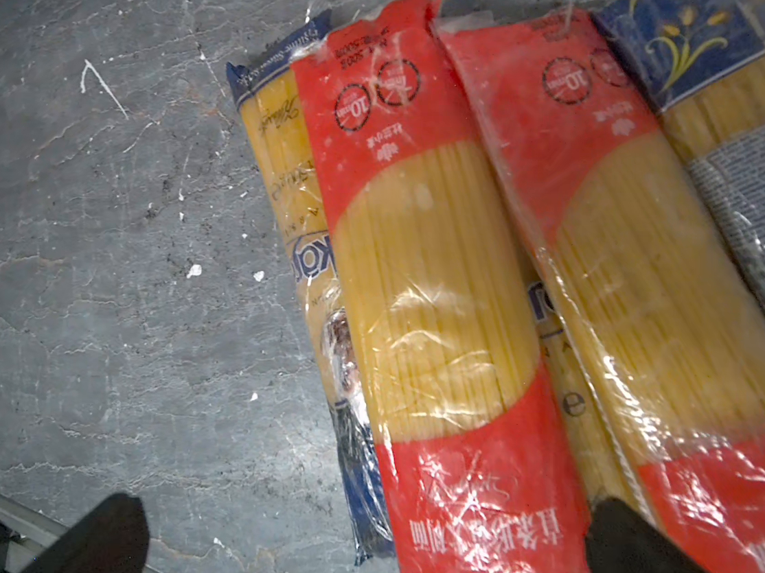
**Question:** If this photo were printed on thin paper and held up to a light, would the red pack at column 484, row 491 look to the left or right of the pasta pack at column 759, row 497 when seen from the back?
**Answer:** right

**Question:** After rotating the image 180 degrees, is the red pack at column 484, row 491 on the left or right of the pasta pack at column 759, row 497?
**Answer:** right

